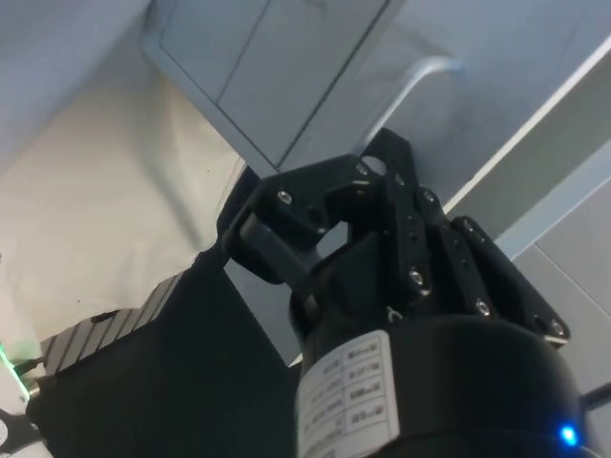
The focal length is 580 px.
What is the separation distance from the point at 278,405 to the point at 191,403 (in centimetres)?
16.9

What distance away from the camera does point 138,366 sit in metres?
1.10

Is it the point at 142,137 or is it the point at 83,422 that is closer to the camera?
the point at 142,137

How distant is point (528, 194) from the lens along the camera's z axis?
1.151 feet

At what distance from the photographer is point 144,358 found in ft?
3.66

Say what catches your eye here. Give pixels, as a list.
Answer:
- white bar handle (420,77)

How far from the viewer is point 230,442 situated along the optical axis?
42.51 inches

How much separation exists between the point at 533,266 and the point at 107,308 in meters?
0.90

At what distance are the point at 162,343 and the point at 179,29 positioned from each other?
0.79m

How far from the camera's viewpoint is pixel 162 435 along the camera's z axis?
1.04m

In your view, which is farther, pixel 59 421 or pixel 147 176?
pixel 59 421

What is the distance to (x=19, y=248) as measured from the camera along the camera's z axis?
0.61m

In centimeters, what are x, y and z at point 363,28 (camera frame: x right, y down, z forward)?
(3.6, -13.8, 38.0)

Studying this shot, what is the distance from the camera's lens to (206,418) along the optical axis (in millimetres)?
1086

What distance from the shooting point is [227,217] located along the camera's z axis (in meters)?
0.99

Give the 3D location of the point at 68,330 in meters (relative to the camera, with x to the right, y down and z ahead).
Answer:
(-0.366, 0.140, 0.896)

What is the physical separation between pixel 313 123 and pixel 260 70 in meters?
0.06

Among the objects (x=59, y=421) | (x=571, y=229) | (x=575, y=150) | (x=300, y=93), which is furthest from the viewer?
(x=571, y=229)
